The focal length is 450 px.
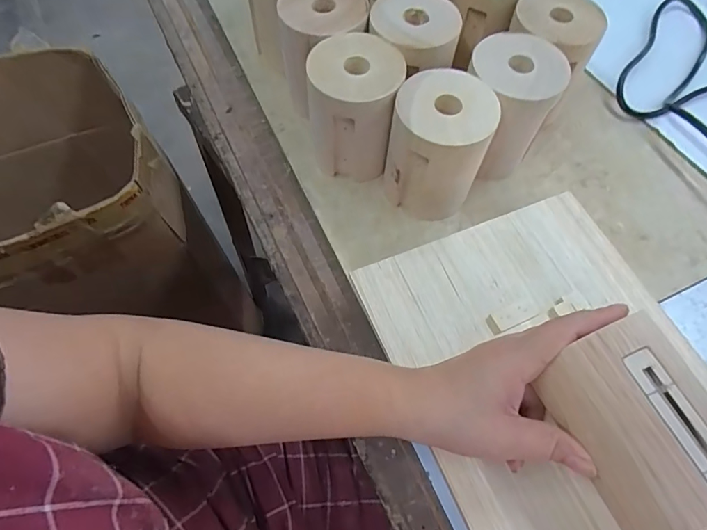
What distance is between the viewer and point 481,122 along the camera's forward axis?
12.86 inches

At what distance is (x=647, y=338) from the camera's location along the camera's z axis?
0.242 meters

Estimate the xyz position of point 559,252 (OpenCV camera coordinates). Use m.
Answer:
(0.168, -0.010, 0.365)

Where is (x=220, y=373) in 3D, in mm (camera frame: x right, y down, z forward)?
(-80, 66, 270)

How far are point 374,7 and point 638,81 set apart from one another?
29.8 centimetres

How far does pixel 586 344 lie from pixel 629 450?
0.182 ft

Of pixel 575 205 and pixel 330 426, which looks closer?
pixel 330 426

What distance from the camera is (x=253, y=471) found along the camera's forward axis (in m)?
0.360

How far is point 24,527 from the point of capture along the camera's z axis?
0.563 ft

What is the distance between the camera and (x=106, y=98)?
1.967ft

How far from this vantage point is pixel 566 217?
0.377 meters

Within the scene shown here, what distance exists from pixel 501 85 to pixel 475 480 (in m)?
0.294

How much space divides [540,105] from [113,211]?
1.341 feet

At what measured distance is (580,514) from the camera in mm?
271

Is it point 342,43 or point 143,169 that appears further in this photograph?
point 143,169

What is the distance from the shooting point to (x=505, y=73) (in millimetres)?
360

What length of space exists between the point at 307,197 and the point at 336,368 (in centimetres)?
19.0

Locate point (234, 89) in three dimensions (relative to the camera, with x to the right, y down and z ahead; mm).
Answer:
(-132, -194, 492)

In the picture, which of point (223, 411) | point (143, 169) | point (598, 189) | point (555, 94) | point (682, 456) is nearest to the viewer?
point (682, 456)

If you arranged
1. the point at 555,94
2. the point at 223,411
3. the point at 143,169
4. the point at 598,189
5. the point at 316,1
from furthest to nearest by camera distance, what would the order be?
the point at 143,169 > the point at 598,189 > the point at 316,1 > the point at 555,94 > the point at 223,411

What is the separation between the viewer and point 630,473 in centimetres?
22.9

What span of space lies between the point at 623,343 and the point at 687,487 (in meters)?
0.071

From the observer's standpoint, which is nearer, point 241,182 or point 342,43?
point 342,43
